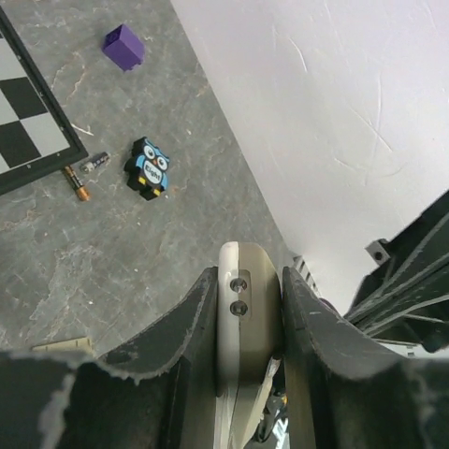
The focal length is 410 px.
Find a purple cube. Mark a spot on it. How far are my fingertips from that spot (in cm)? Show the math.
Where the fingertips would meet: pixel (251, 276), depth: about 14.9 cm
Purple cube: pixel (123, 47), depth: about 49.9 cm
Forward = object depth - fingertip depth = 49.9 - 14.9 = 35.0 cm
Right of the fingertips: about -16.5 cm
Down from the fingertips: about -24.0 cm
Straight-line distance = sqrt(forward^2 + right^2 + down^2) = sqrt(35.0^2 + (-16.5)^2 + (-24.0)^2) = 45.5 cm
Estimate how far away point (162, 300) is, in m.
0.469
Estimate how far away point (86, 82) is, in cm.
46.2
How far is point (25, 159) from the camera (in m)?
0.343
